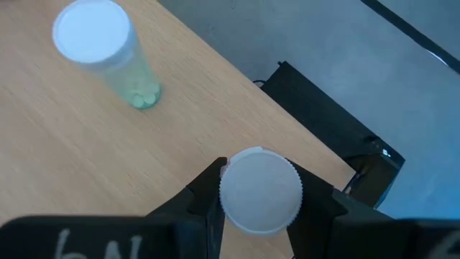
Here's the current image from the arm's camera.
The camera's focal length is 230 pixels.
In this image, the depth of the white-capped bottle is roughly 2.9 inches.
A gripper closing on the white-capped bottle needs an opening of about 1.1 inches.
